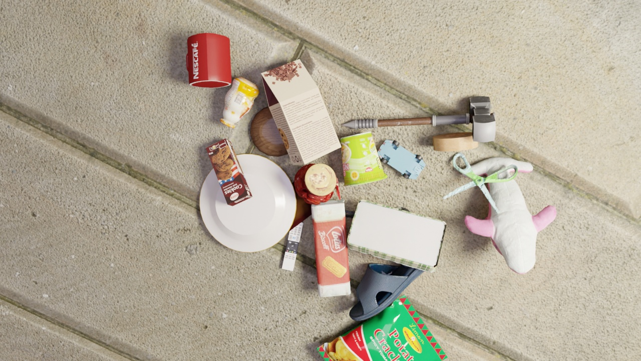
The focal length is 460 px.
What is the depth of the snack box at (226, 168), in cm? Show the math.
Endpoints: (216, 142), (241, 202)
True size ≈ 14.5 cm
Apparent size = √((241 − 216)² + (202 − 142)²) = 65 px
Distance = focal length × true size / apparent size = 460 × 14.5 / 65 = 102.6 cm
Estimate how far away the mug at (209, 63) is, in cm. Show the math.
Endpoints: (208, 32), (208, 88)
True size ≈ 11.8 cm
Apparent size = 88 − 32 = 56 px
Distance = focal length × true size / apparent size = 460 × 11.8 / 56 = 96.9 cm
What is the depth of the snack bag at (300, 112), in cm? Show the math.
Endpoints: (281, 65), (317, 158)
True size ≈ 21.4 cm
Apparent size = √((317 − 281)² + (158 − 65)²) = 100 px
Distance = focal length × true size / apparent size = 460 × 21.4 / 100 = 98.4 cm
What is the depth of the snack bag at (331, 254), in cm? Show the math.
Endpoints: (328, 201), (335, 296)
True size ≈ 22.1 cm
Apparent size = √((335 − 328)² + (296 − 201)²) = 95 px
Distance = focal length × true size / apparent size = 460 × 22.1 / 95 = 107.0 cm
